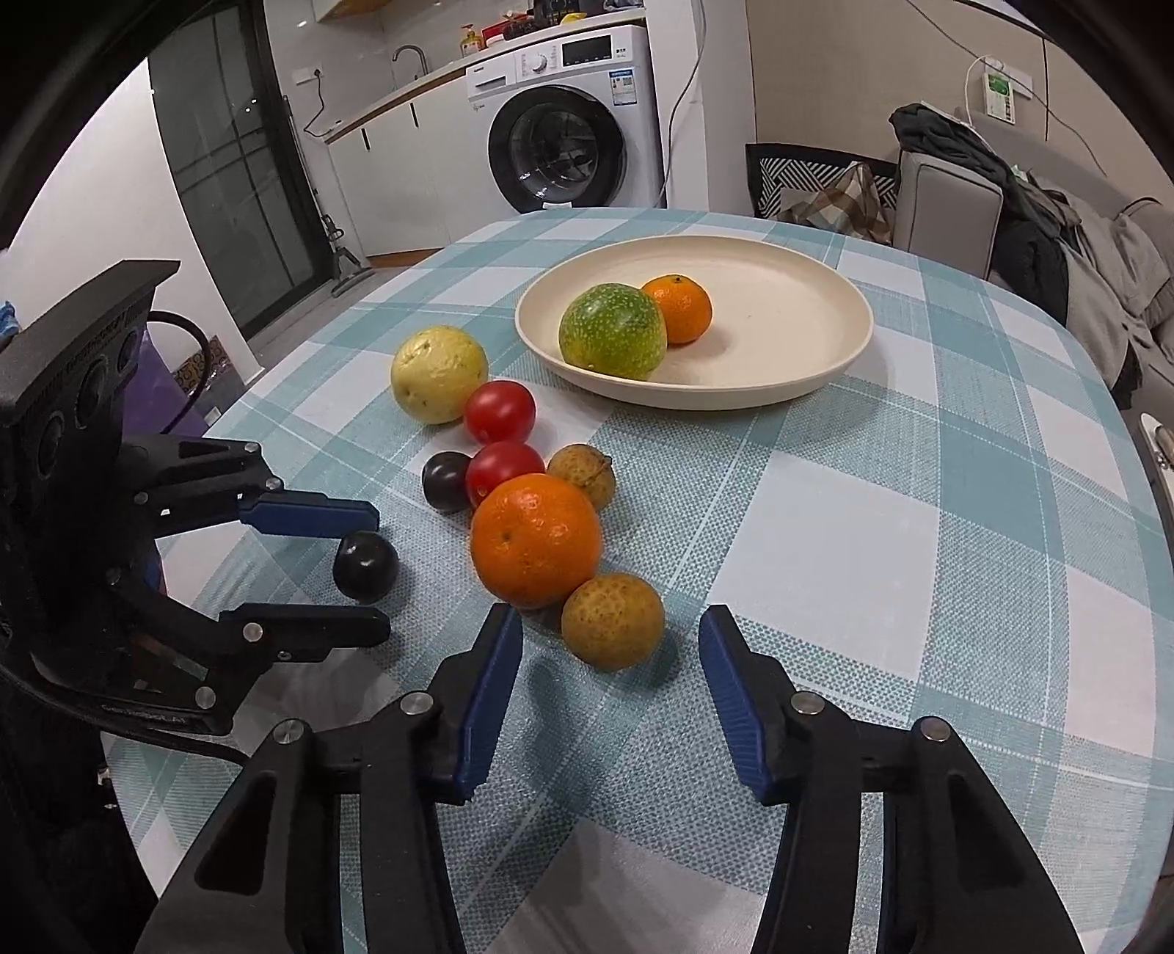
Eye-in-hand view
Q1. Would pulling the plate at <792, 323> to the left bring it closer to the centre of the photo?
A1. yes

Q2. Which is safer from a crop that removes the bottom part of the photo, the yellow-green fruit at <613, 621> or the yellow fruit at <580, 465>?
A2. the yellow fruit

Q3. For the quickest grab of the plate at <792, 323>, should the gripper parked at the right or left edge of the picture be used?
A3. right

